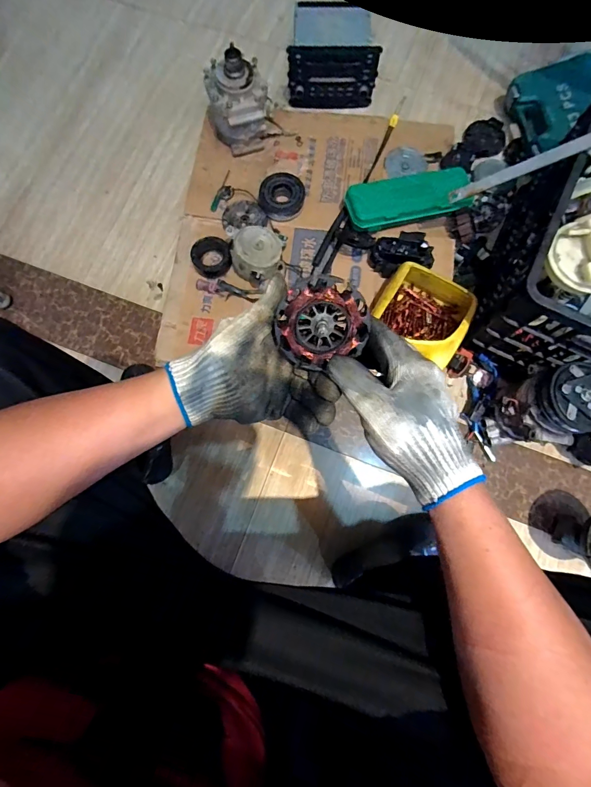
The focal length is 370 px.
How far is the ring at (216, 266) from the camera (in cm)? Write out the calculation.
Opposite edges: (211, 236), (211, 279)
Real size ~ 9.7 cm
Size in pixels = 279 - 236 = 43 px
Distance = focal length * real size / size in pixels = 370 * 9.7 / 43 = 83.5 cm
